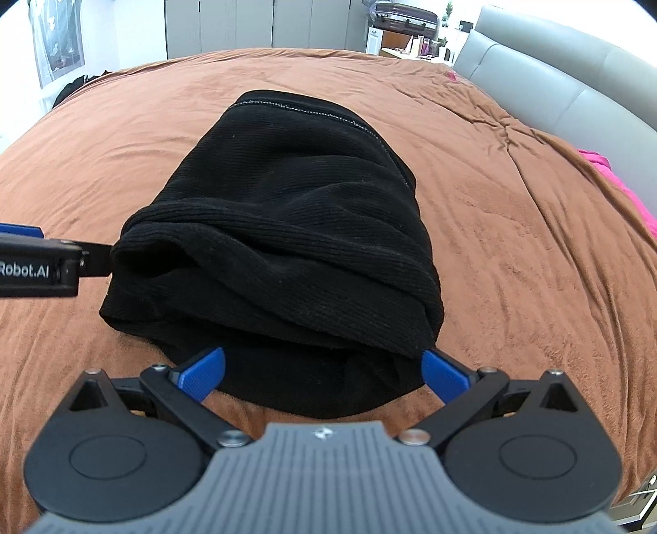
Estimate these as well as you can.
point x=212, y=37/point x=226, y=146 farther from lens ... point x=212, y=37
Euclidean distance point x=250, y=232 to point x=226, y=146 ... 3.8 in
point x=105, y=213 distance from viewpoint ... 11.2 in
